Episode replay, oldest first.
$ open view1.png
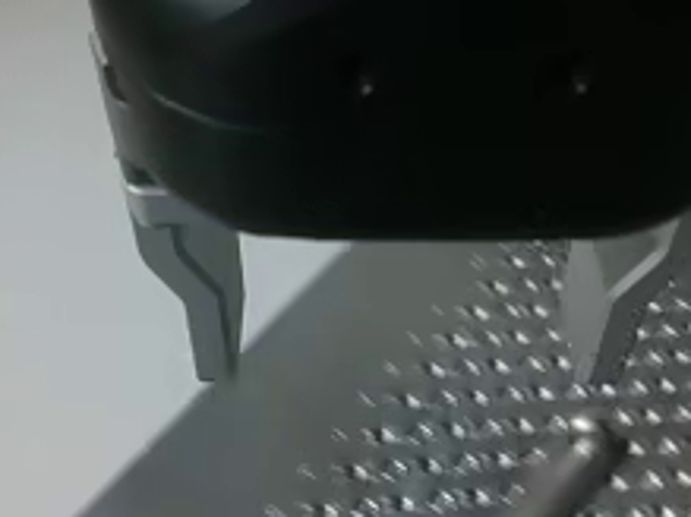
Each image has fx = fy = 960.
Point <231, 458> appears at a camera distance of 33 cm.
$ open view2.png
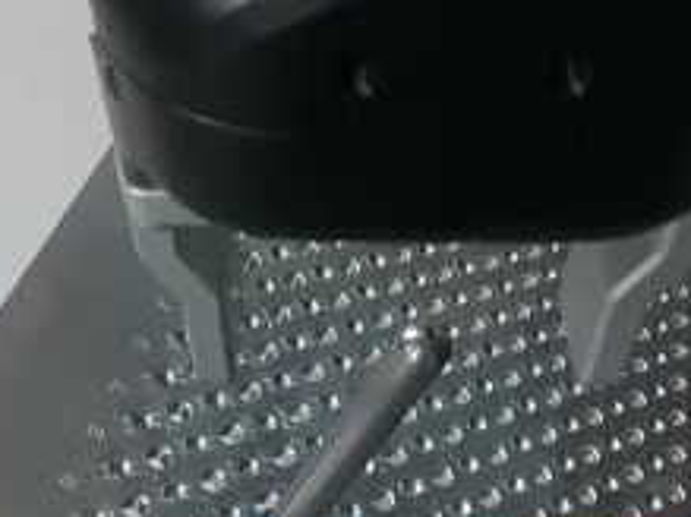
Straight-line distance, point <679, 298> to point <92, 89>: 30 cm.
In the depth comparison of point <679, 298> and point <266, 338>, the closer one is point <266, 338>.
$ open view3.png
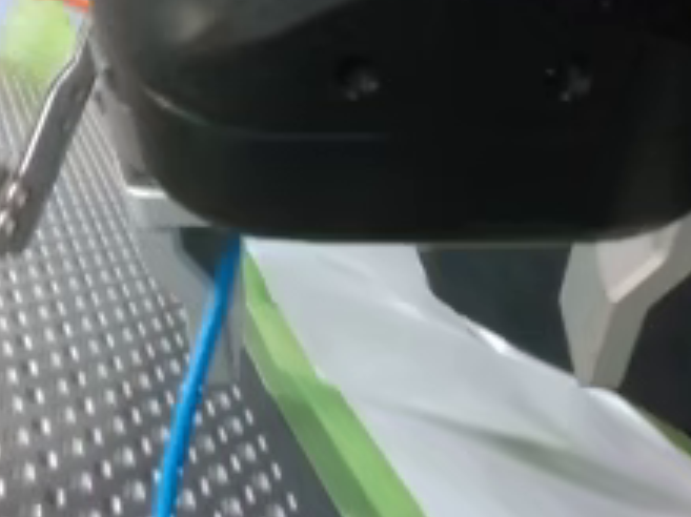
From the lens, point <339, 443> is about 45 cm away.
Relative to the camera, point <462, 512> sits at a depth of 45 cm.
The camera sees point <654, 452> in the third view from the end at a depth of 37 cm.
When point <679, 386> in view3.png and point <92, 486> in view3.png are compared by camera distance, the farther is point <679, 386> in view3.png.
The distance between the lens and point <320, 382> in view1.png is 36 cm.
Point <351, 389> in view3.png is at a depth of 52 cm.
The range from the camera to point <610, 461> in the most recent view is 65 cm.
